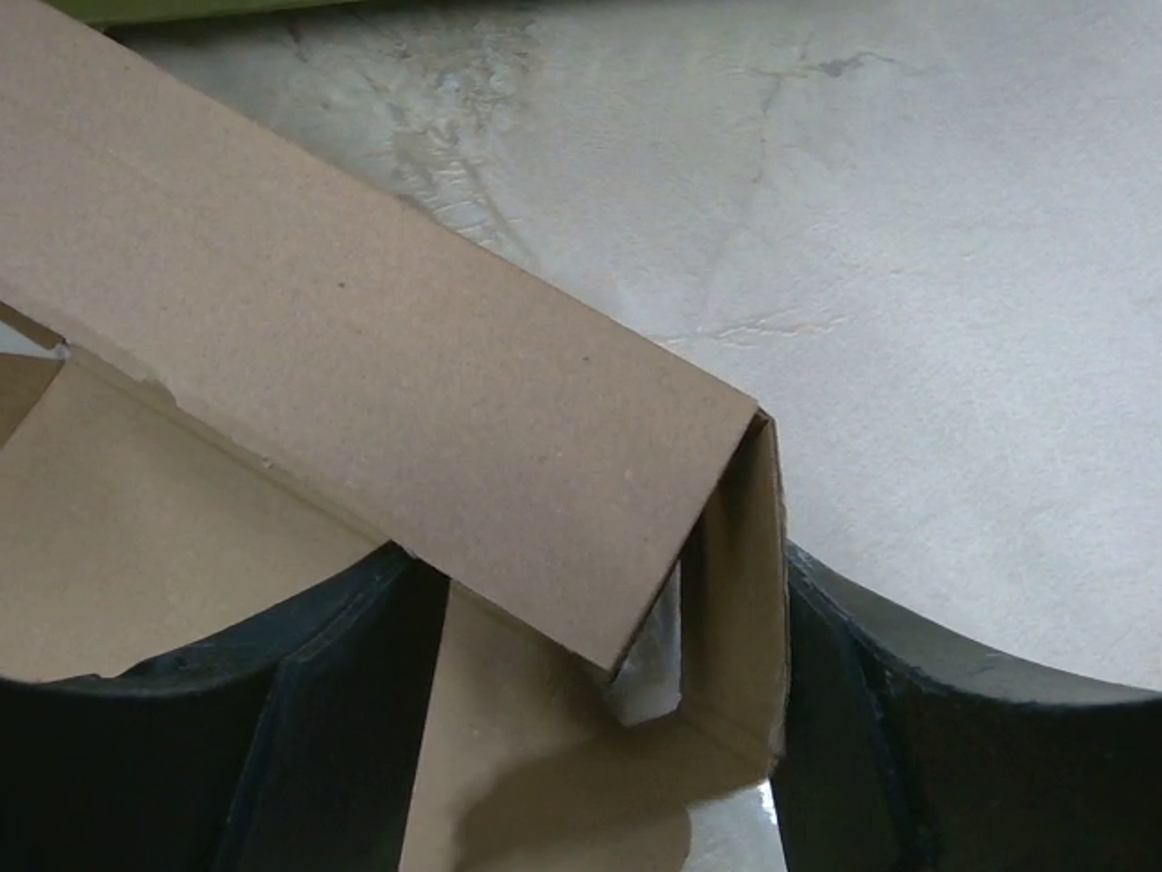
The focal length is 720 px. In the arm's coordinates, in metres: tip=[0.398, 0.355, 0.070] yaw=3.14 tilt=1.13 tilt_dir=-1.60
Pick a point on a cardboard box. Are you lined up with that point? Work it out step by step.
Cardboard box: at (300, 362)
Going straight down, the gripper lands at: (588, 533)
Offset right in the picture: about -0.046 m
Offset up in the picture: about 0.020 m
Picture right, in the arm's axes = (cos(yaw), sin(yaw)) = (cos(3.14), sin(3.14)) = (-1.000, 0.002)
Picture up, in the arm's axes = (-sin(yaw), cos(yaw)) = (-0.002, -1.000)
Move = offset right * picture right + offset up * picture up = -0.046 * (-1.000, 0.002) + 0.020 * (-0.002, -1.000) = (0.046, -0.020) m
New position = tip + move = (0.398, 0.355) + (0.046, -0.020) = (0.444, 0.335) m
Length of the move = sqrt(0.046^2 + (-0.020)^2) = 0.050 m
Lined up (within 0.02 m)? 0.050 >= 0.02, so no
